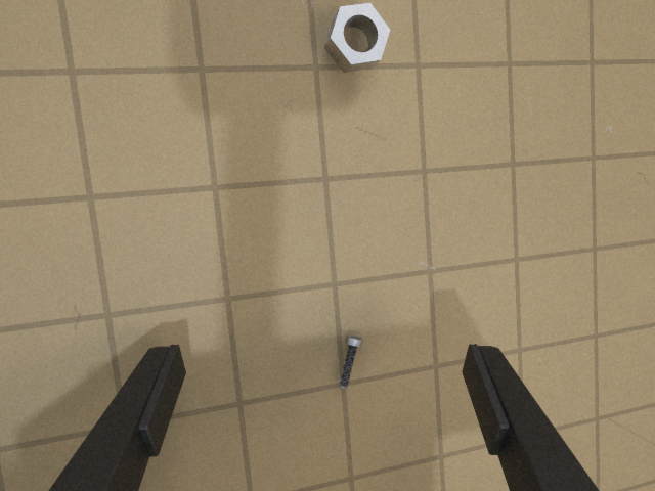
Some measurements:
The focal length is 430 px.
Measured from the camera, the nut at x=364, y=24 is 13.0 cm away.
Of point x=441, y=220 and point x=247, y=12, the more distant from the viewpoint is point x=441, y=220.
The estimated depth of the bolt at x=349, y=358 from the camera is 13.9 cm.
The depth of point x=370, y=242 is 14.1 cm.
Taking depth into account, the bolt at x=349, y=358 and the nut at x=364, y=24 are 10.3 cm apart.
